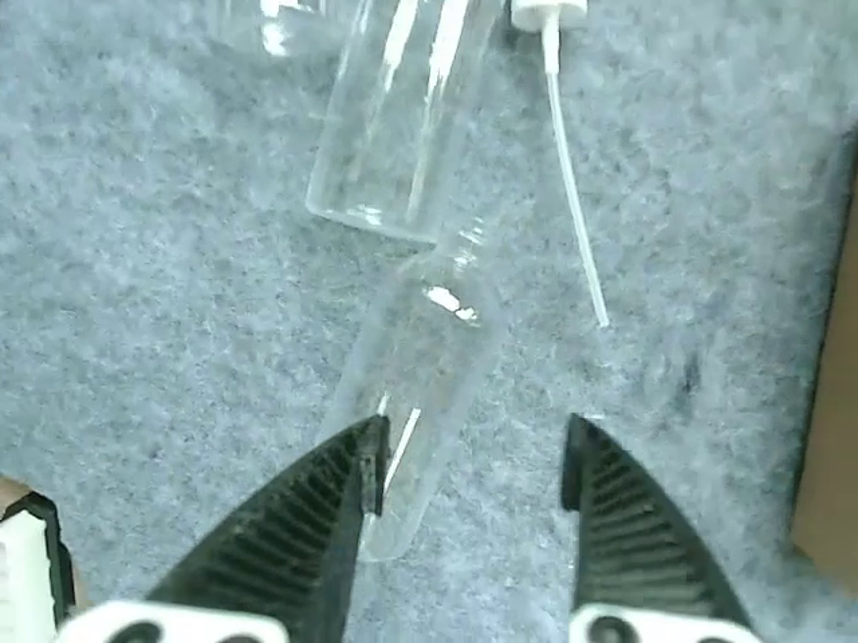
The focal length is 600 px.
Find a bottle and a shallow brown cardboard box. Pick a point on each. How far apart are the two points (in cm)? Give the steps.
Bottle: at (431, 338), depth ~ 21.1 cm
Shallow brown cardboard box: at (826, 508), depth ~ 19.3 cm
Difference in the image plane ~ 13.8 cm
Depth difference = 21.1 - 19.3 = 1.8 cm
Total distance = sqrt(difference in the image plane**2 + depth difference**2) = sqrt(13.8**2 + 1.8**2) = 13.9 cm
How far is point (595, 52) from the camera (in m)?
0.197
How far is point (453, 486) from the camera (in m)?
0.219
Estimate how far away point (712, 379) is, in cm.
21.0
